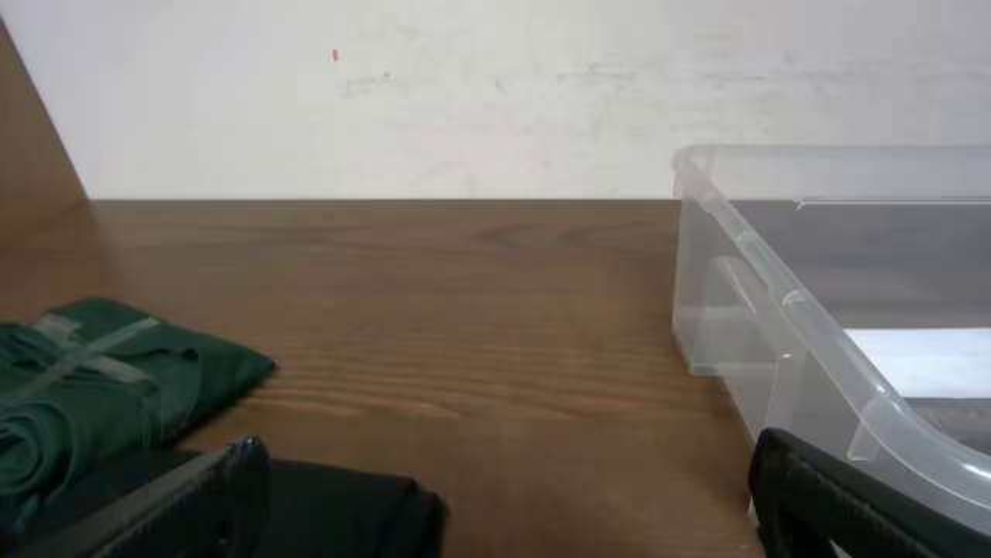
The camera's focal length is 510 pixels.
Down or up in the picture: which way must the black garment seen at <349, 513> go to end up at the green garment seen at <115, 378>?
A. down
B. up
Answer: B. up
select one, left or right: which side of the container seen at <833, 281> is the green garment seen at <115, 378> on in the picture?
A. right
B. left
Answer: B. left
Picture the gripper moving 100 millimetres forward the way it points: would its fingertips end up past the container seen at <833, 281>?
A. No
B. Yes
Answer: A. No
